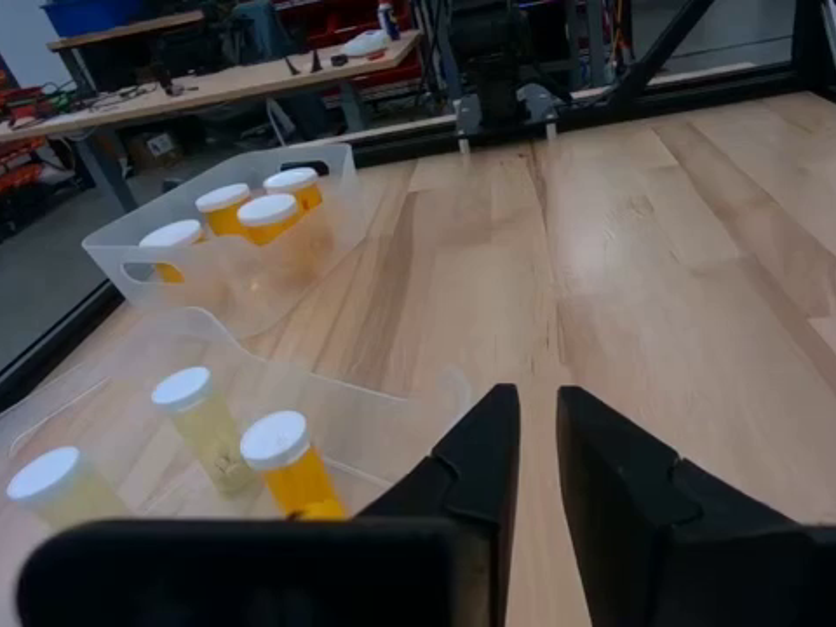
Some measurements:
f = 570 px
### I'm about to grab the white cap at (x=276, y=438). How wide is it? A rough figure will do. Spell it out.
three centimetres

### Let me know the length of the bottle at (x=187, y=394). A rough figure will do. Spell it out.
seven centimetres

